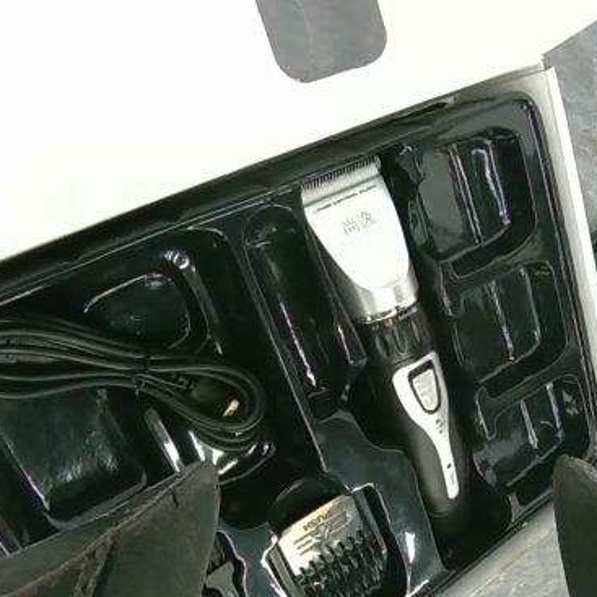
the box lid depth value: 16.7 cm.
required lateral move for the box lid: Left.
